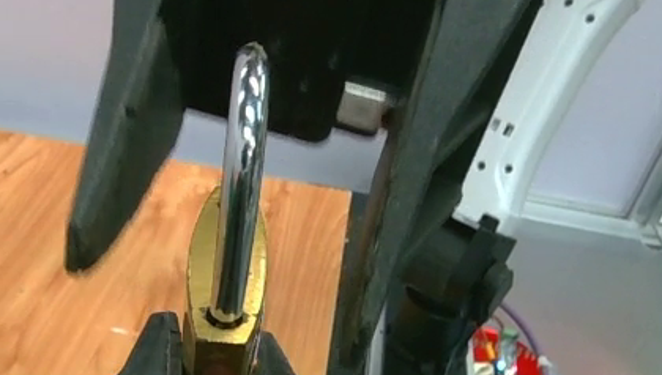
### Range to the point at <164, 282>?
Around 61.7 centimetres.

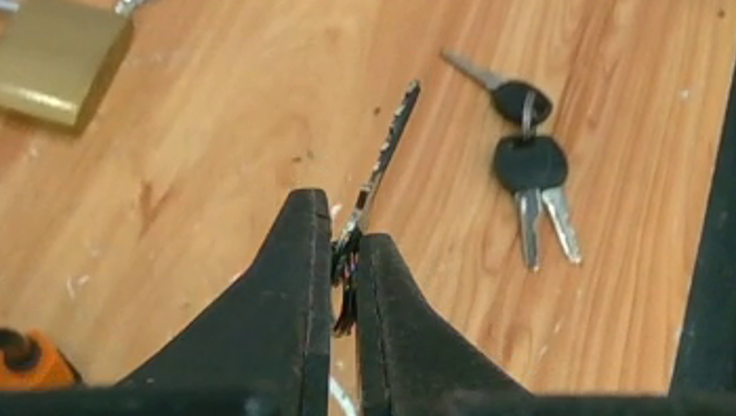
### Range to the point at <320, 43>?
Around 38.9 centimetres.

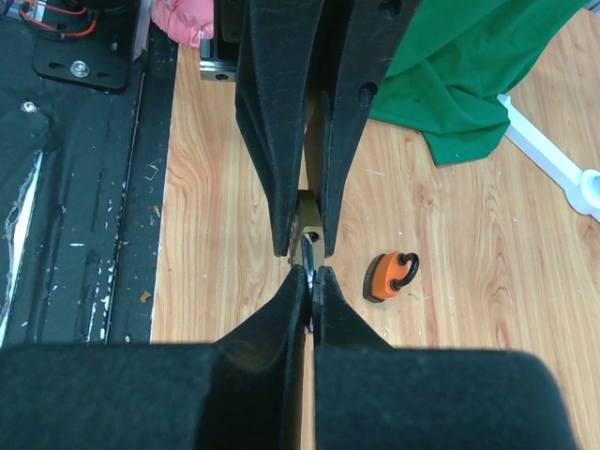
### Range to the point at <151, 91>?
Around 38.4 centimetres.

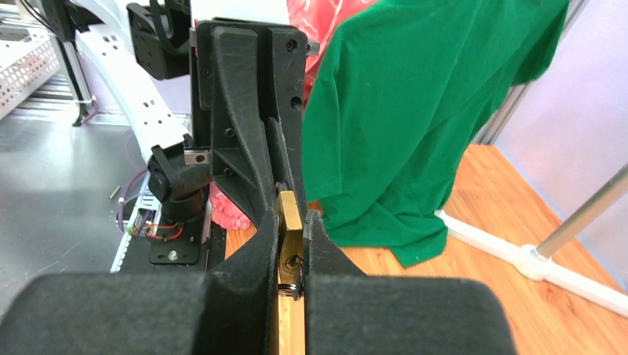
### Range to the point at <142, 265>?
Around 46.2 centimetres.

